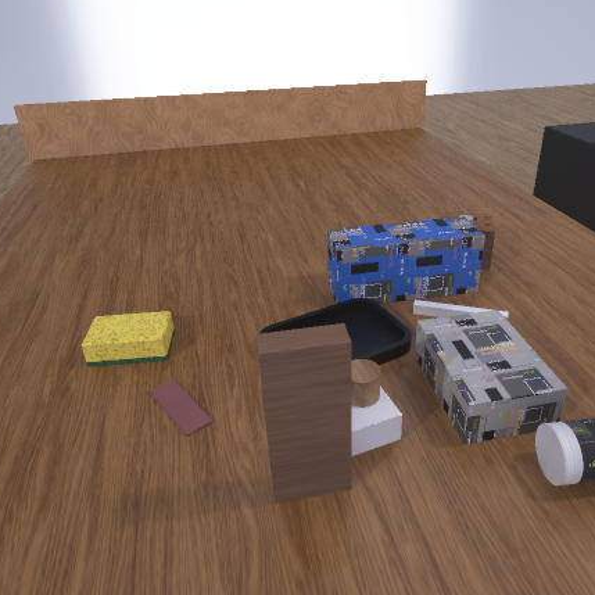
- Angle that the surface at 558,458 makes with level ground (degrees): 88 degrees
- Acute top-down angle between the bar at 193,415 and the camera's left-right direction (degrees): 52 degrees
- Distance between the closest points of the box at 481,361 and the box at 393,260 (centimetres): 11.7 centimetres
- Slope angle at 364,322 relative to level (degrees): 0 degrees
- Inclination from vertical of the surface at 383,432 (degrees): 0 degrees
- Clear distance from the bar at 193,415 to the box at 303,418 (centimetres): 9.6 centimetres
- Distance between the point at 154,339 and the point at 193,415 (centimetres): 11.3 centimetres
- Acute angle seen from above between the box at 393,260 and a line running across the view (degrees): 8 degrees
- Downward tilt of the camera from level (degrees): 31 degrees
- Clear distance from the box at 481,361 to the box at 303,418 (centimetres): 11.3 centimetres
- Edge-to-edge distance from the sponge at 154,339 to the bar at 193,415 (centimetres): 3.9 centimetres
